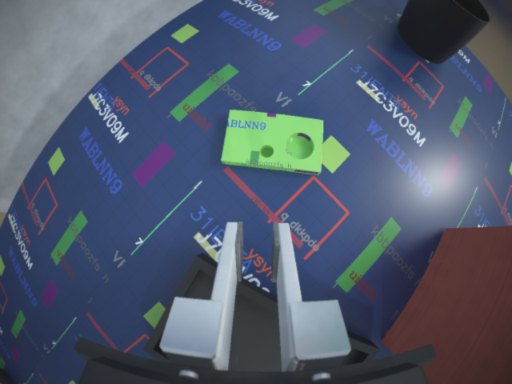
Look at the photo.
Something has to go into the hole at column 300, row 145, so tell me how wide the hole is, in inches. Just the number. 0.8
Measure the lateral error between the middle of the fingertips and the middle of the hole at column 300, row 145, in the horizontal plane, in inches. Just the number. 2.7
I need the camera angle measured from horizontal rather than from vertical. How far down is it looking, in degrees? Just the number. 82
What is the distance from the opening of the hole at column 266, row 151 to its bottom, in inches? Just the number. 0.3
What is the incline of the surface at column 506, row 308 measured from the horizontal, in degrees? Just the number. 90
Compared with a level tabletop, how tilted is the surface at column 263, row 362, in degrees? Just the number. 0
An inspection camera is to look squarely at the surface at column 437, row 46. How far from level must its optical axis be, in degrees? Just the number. 5
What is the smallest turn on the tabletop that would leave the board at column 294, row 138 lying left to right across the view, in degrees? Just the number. 7
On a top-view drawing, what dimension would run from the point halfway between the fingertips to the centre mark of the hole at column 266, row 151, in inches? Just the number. 2.3
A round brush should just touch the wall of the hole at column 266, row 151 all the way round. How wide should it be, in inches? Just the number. 0.4
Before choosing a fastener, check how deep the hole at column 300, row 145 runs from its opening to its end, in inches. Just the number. 0.3
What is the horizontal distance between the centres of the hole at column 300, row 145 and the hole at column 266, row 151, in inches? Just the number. 0.9
